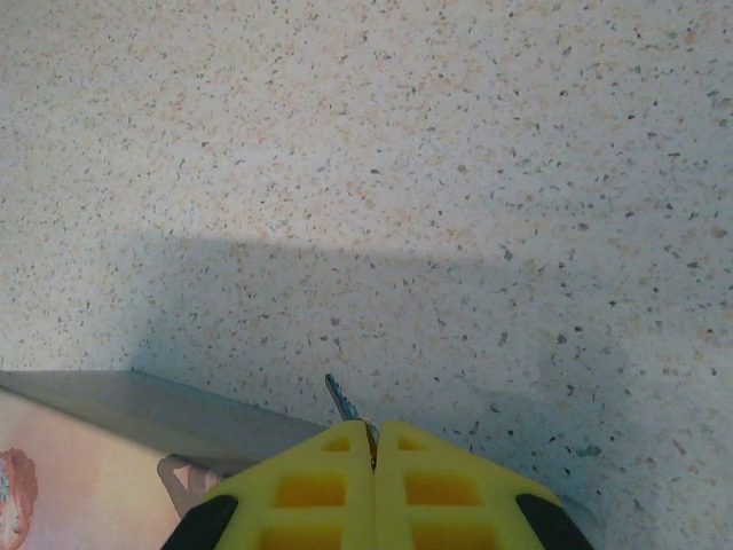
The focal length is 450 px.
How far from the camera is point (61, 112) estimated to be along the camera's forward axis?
1.046ft

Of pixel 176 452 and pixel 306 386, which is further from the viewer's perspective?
pixel 306 386

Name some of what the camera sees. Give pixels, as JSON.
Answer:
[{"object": "key", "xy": [340, 400]}]

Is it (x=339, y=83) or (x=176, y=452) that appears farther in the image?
(x=339, y=83)

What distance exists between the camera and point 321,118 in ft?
0.729

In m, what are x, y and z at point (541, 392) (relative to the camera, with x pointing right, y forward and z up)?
(0.062, 0.160, -0.040)

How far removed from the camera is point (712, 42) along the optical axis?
0.517 feet

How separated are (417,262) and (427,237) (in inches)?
0.45

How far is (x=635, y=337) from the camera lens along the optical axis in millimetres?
151

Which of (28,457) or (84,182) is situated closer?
(28,457)

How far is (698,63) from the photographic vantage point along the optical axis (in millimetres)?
158

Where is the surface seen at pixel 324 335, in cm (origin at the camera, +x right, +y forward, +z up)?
(-1.9, 19.9, -2.5)

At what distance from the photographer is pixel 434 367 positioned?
6.98 inches

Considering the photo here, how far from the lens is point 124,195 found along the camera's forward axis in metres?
0.274

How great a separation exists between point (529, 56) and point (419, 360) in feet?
0.436

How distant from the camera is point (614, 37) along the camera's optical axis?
17.2 centimetres

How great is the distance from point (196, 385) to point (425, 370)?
0.391 feet

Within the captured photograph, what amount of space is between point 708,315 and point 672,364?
19 mm
